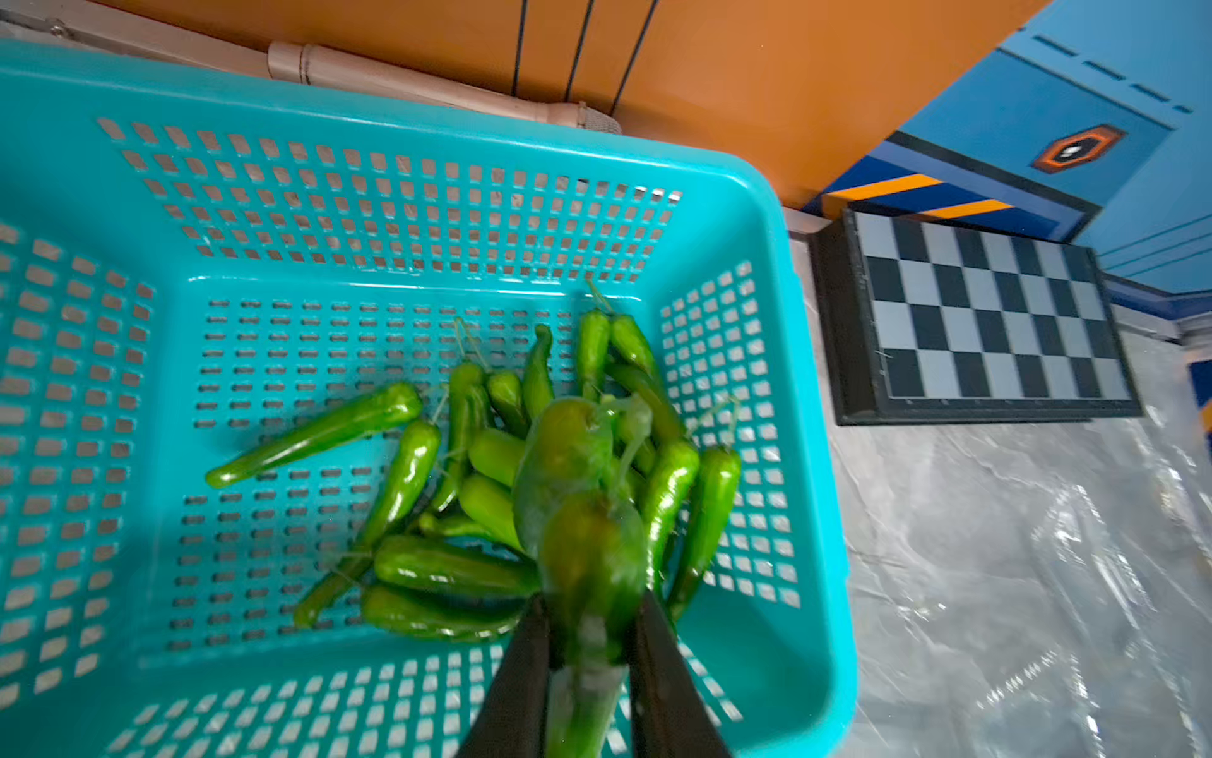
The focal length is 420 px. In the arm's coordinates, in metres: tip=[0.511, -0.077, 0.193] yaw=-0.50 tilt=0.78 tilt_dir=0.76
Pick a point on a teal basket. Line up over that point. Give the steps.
Teal basket: at (254, 240)
Going straight down, the gripper lands at: (594, 612)
Offset right in the picture ≈ -0.143 m
Offset up in the picture ≈ 0.144 m
Picture right, in the arm's axes = (cos(yaw), sin(yaw)) = (cos(-0.50), sin(-0.50)) = (0.878, -0.479)
Picture up, in the arm's axes = (-sin(yaw), cos(yaw)) = (0.479, 0.878)
Move = offset right * picture right + offset up * picture up = -0.143 * (0.878, -0.479) + 0.144 * (0.479, 0.878) = (-0.057, 0.195) m
Goal = tip + move = (0.511, -0.077) + (-0.057, 0.195) = (0.454, 0.118) m
Distance to move = sqrt((-0.057)^2 + 0.195^2) = 0.203 m
Lined up before moving (within 0.02 m)? 0.203 >= 0.02, so no
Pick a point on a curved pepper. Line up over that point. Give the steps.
Curved pepper: at (713, 496)
Going straight down, the gripper lands at: (594, 612)
Offset right in the picture ≈ 0.092 m
Offset up in the picture ≈ 0.024 m
Picture right, in the arm's axes = (cos(yaw), sin(yaw)) = (cos(-0.50), sin(-0.50)) = (0.878, -0.479)
Picture up, in the arm's axes = (-sin(yaw), cos(yaw)) = (0.479, 0.878)
Move = offset right * picture right + offset up * picture up = 0.092 * (0.878, -0.479) + 0.024 * (0.479, 0.878) = (0.092, -0.023) m
Goal = tip + move = (0.511, -0.077) + (0.092, -0.023) = (0.603, -0.100) m
Distance to move = sqrt(0.092^2 + (-0.023)^2) = 0.095 m
Lined up before moving (within 0.02 m)? 0.095 >= 0.02, so no
